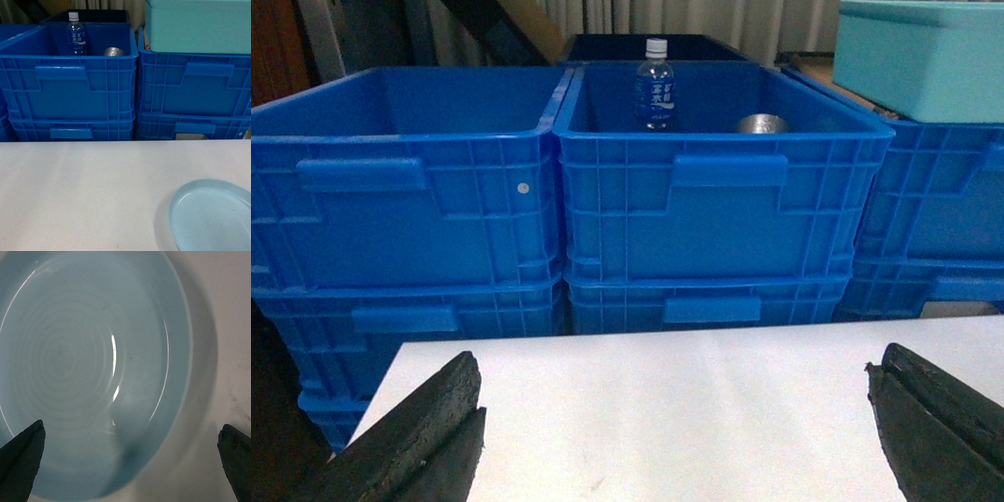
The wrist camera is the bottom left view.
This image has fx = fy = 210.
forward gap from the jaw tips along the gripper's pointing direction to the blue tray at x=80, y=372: 5 centimetres.
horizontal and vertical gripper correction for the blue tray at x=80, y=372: 3 centimetres left and 0 centimetres up.
